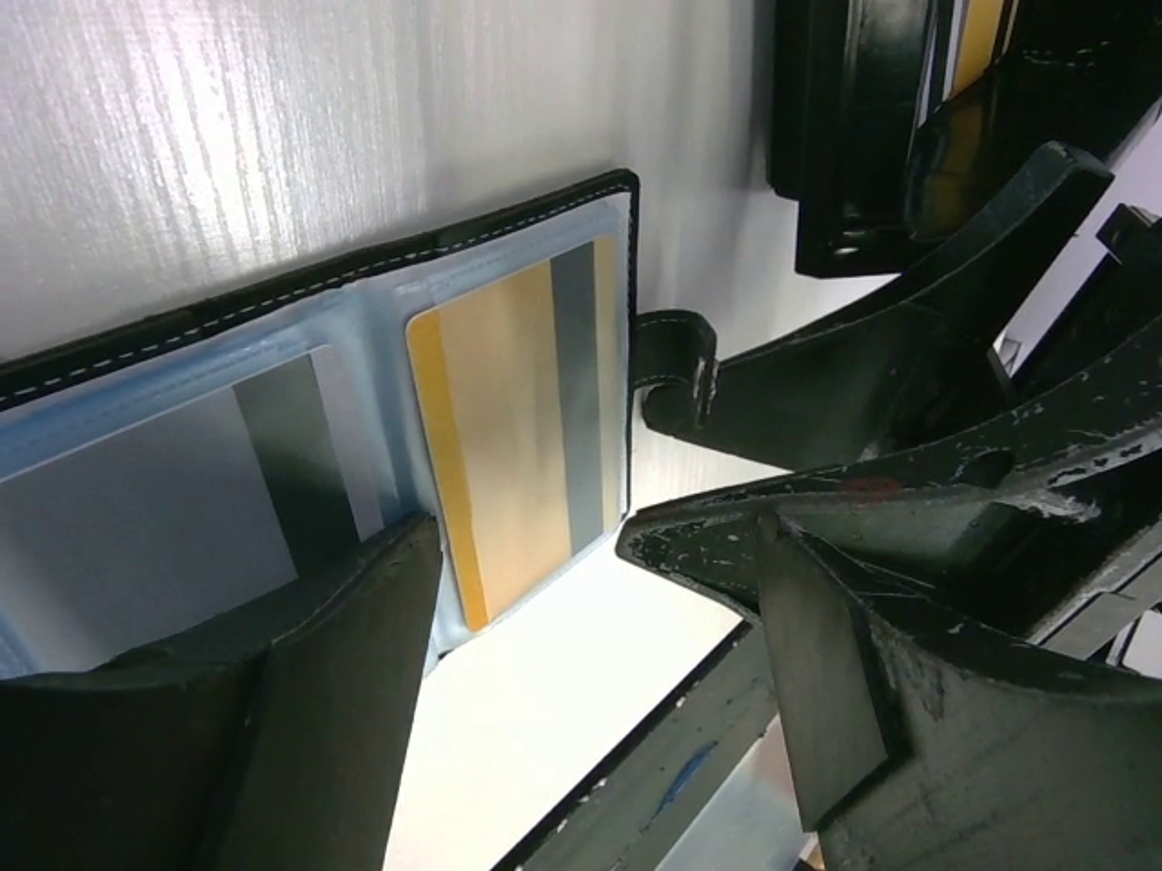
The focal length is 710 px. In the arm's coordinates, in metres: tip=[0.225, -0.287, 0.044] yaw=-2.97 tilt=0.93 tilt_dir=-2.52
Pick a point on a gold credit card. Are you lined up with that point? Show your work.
Gold credit card: at (518, 371)
Spot straight below the gripper: (519, 489)
Offset right in the image ≈ 0.001 m
Offset up in the image ≈ 0.029 m
Image right, in the arm's axes = (cos(yaw), sin(yaw)) = (cos(-2.97), sin(-2.97)) = (-0.985, -0.171)
Image up, in the arm's axes = (-sin(yaw), cos(yaw)) = (0.171, -0.985)
Move = offset right * image right + offset up * image up = 0.001 * (-0.985, -0.171) + 0.029 * (0.171, -0.985) = (0.004, -0.029) m
Goal = tip + move = (0.225, -0.287) + (0.004, -0.029) = (0.229, -0.316) m
Distance to move = sqrt(0.004^2 + (-0.029)^2) = 0.029 m
Lined up (within 0.02 m)? 0.029 >= 0.02, so no
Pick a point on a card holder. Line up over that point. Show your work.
Card holder: at (200, 454)
Spot straight below the gripper: (519, 489)
Offset right in the image ≈ -0.061 m
Offset up in the image ≈ 0.038 m
Image right, in the arm's axes = (cos(yaw), sin(yaw)) = (cos(-2.97), sin(-2.97)) = (-0.985, -0.171)
Image up, in the arm's axes = (-sin(yaw), cos(yaw)) = (0.171, -0.985)
Move = offset right * image right + offset up * image up = -0.061 * (-0.985, -0.171) + 0.038 * (0.171, -0.985) = (0.067, -0.027) m
Goal = tip + move = (0.225, -0.287) + (0.067, -0.027) = (0.292, -0.314) m
Distance to move = sqrt(0.067^2 + (-0.027)^2) = 0.072 m
Already lined up (within 0.02 m)? 0.072 >= 0.02, so no
